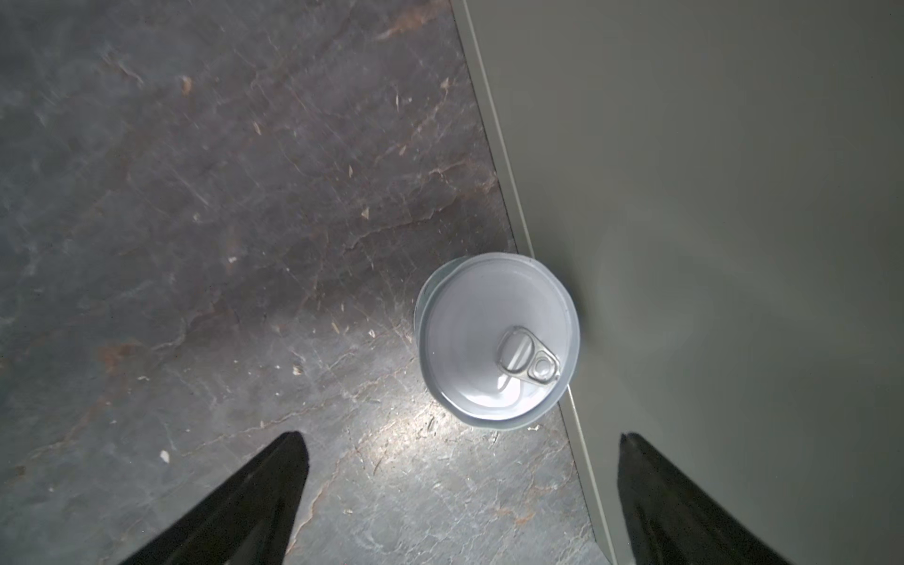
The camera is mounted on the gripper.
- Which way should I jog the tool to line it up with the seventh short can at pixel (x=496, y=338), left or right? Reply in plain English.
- In the photo, the seventh short can at pixel (x=496, y=338) is found to the right of the gripper.
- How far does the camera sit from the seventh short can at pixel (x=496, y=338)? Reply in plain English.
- The estimated depth of the seventh short can at pixel (x=496, y=338) from the camera is 144 millimeters.
